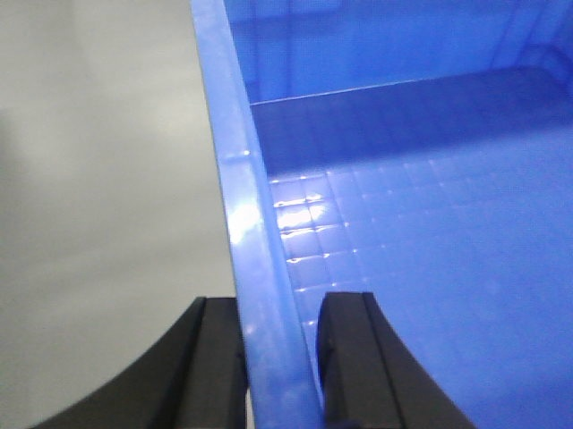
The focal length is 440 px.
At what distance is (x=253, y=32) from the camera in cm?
33.7

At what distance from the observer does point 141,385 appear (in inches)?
2.94

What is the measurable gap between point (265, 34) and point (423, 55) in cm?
13.7

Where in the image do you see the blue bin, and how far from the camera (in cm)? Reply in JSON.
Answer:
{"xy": [430, 224], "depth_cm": 29.1}

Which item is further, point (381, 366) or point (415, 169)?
point (415, 169)

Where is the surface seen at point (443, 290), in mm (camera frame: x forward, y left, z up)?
(271, -102, -59)

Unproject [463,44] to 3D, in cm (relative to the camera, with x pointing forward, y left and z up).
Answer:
(38.3, -16.1, 13.0)

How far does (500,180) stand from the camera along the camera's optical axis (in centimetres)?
33.3

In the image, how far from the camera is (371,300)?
0.104m

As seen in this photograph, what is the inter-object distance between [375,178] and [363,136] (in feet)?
0.161

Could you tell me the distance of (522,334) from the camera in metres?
0.268

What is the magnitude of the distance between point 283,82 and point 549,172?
226mm

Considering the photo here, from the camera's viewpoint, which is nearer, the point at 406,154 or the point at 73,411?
the point at 73,411

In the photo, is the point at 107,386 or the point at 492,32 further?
the point at 492,32

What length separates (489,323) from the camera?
0.271 metres

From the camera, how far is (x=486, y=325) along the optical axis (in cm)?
27.1

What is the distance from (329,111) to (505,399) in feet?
0.733

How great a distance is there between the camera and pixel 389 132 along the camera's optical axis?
343 mm
